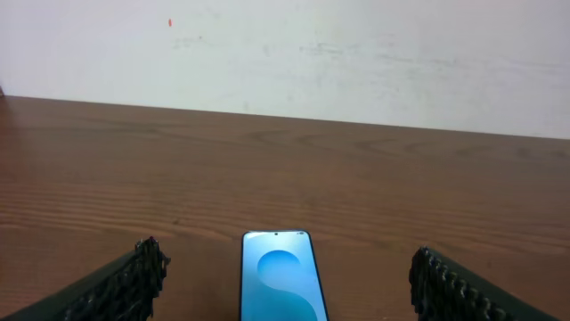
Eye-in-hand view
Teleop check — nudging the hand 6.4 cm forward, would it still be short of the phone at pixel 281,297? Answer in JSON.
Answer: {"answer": true}
